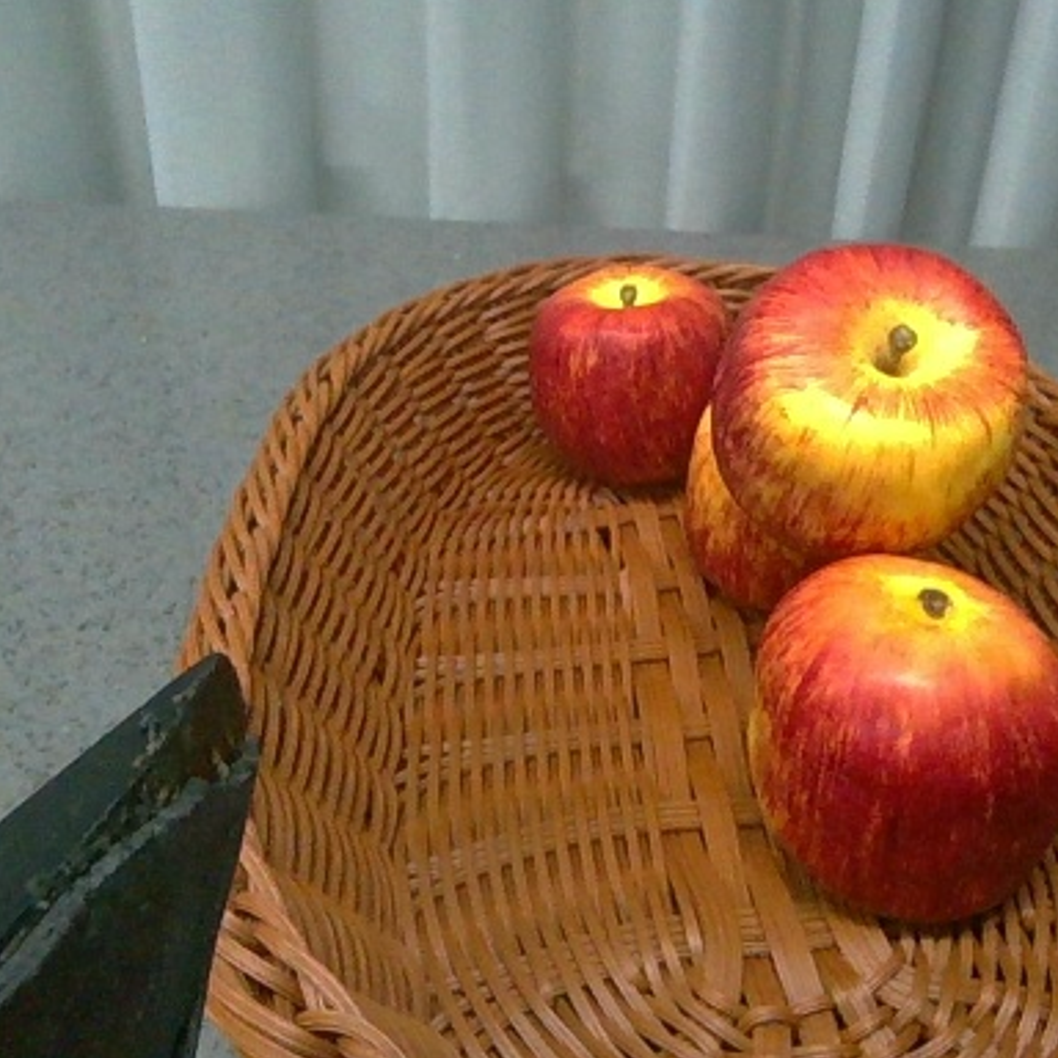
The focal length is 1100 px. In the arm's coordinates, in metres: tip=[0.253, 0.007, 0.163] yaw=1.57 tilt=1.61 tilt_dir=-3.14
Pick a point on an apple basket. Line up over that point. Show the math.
Apple basket: pixel (511, 869)
Where the gripper would land: below the picture
Gap right in the picture ≈ -0.021 m
Gap up in the picture ≈ 0.091 m
Picture right, in the arm's axes = (cos(yaw), sin(yaw)) = (cos(1.57), sin(1.57)) = (0.001, 1.000)
Picture up, in the arm's axes = (-sin(yaw), cos(yaw)) = (-1.000, 0.001)
Move = gap right * picture right + gap up * picture up = -0.021 * (0.001, 1.000) + 0.091 * (-1.000, 0.001) = (-0.091, -0.021) m
Goal = tip + move = (0.253, 0.007) + (-0.091, -0.021) = (0.162, -0.014) m
Length of the move = sqrt((-0.091)^2 + (-0.021)^2) = 0.093 m
Already lined up (within 0.02 m)? 0.093 >= 0.02, so no
